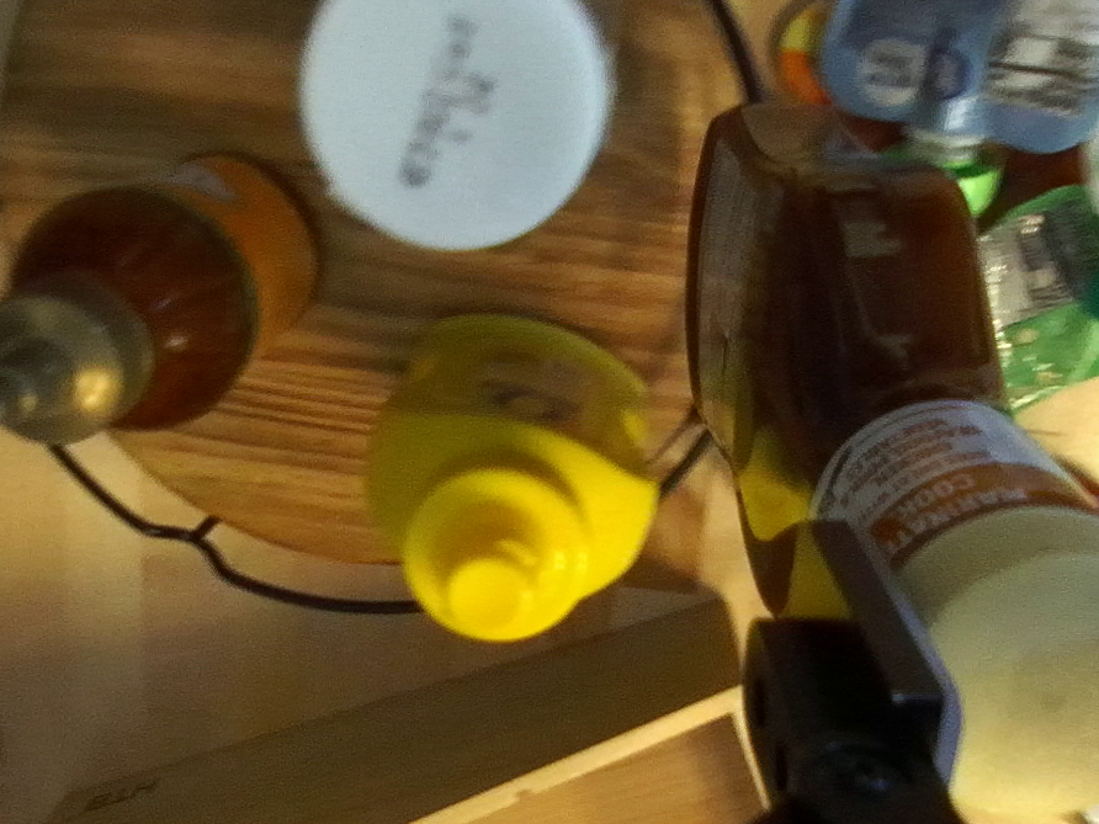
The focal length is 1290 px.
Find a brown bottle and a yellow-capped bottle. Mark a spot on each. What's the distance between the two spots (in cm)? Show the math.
Brown bottle: at (165, 265), depth ≈ 27.8 cm
Yellow-capped bottle: at (510, 492), depth ≈ 27.0 cm
Offset in the image plane ≈ 8.9 cm
Depth offset = 27.8 - 27.0 = 0.8 cm
Straight-line distance = √(offset in the image plane² + depth offset²) = √(8.9² + 0.8²) = 8.9 cm
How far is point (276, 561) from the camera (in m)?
0.458
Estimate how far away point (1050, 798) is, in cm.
14.7
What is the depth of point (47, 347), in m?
0.247
